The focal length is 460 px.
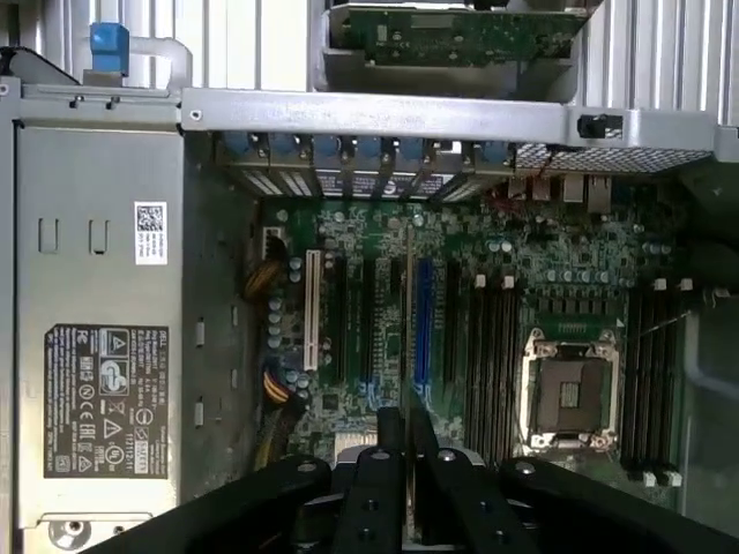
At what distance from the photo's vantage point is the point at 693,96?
370 mm

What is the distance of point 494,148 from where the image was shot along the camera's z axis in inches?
8.48

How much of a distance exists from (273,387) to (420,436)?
0.197 m

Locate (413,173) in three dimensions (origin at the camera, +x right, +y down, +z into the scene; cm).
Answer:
(2.4, -5.8, 24.1)

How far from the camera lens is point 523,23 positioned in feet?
0.927

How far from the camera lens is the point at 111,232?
0.185m

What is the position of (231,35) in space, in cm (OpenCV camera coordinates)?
(-10.5, -19.0, 34.6)

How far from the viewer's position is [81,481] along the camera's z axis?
0.623ft

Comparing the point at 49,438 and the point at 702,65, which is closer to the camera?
the point at 49,438

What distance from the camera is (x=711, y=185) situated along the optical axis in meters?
0.277

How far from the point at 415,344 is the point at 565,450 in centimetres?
14.4

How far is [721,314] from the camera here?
1.062 feet

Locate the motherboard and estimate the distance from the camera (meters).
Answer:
(345,231), 0.337 meters

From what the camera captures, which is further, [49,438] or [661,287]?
[661,287]

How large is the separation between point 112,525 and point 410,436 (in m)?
0.149

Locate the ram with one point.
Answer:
(407,336)

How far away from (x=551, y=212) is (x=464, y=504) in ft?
0.988

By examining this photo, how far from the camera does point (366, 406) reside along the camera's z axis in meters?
0.343

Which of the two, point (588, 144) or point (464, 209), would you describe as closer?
point (588, 144)

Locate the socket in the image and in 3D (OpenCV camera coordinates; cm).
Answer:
(572,391), at (15.7, 8.4, 34.8)
